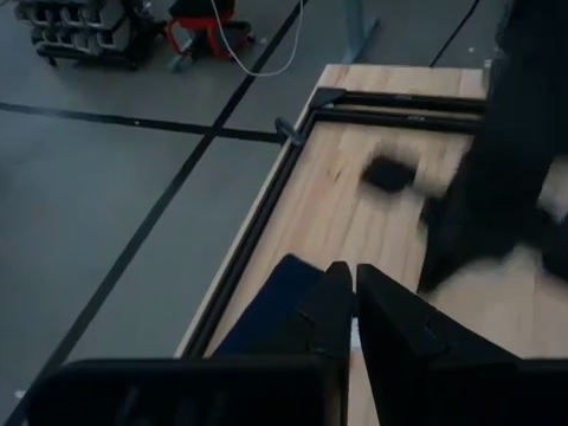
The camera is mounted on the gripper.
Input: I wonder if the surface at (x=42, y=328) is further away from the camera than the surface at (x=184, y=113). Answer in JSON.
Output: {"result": false}
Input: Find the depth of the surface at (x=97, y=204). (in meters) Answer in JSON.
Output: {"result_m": 2.10}
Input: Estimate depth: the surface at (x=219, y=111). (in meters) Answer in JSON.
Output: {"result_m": 2.38}
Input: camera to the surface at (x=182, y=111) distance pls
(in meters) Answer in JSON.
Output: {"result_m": 2.47}
